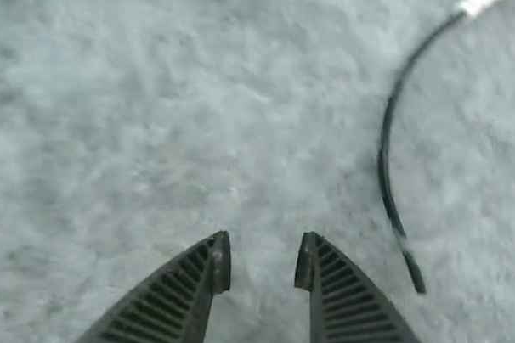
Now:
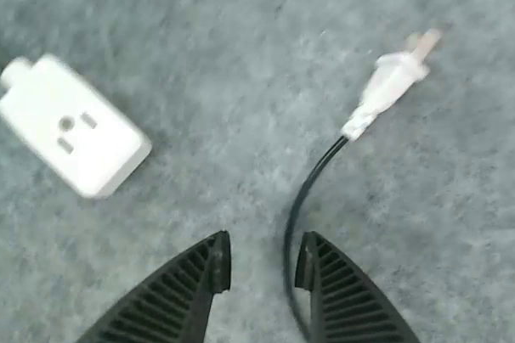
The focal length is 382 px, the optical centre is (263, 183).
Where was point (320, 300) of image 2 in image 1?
on the gripper
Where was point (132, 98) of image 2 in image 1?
out of view
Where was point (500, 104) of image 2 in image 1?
out of view
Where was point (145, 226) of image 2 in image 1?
[243, 49]
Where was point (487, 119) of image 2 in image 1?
out of view
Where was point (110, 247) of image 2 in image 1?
[199, 60]
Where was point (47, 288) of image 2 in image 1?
[110, 84]
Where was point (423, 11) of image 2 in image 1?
out of view
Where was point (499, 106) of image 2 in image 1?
out of view
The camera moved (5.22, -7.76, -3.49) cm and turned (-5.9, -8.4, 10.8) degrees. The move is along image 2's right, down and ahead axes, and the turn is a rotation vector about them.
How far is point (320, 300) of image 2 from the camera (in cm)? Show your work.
In image 1: it moves with the camera, so can't triangulate
Depth ≈ 9.7 cm
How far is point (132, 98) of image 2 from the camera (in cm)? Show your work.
In image 1: out of view, so can't triangulate
Depth ≈ 16.0 cm
